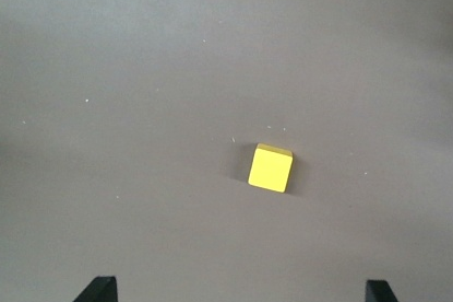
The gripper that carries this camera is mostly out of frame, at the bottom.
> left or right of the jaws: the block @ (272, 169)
right
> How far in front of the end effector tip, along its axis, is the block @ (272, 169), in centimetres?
38.9 centimetres
